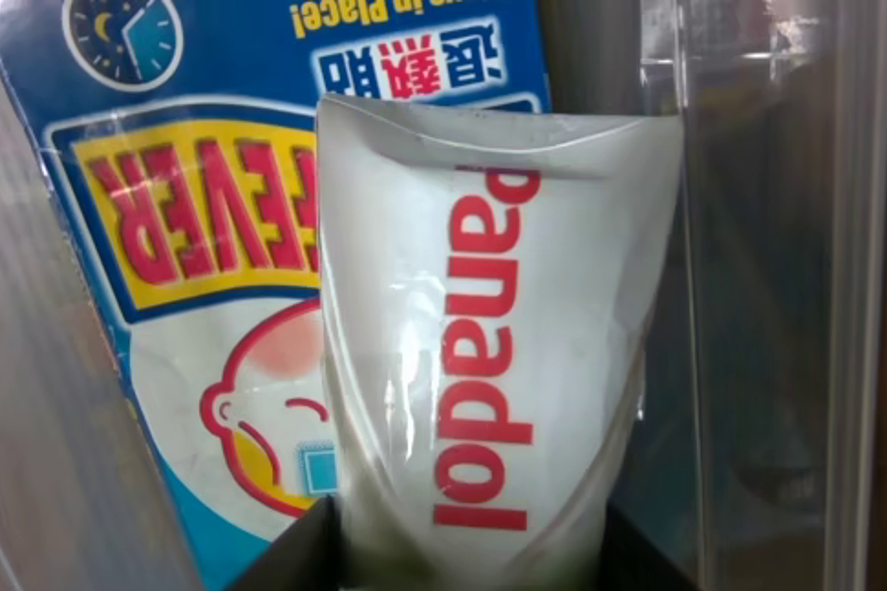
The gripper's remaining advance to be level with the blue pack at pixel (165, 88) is 2 inches.
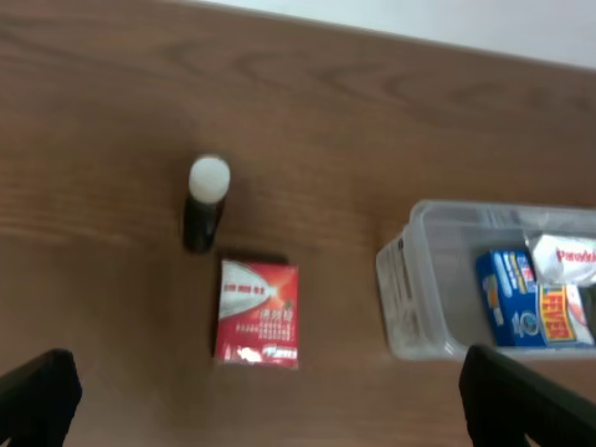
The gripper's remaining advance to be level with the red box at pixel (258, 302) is 8 inches.
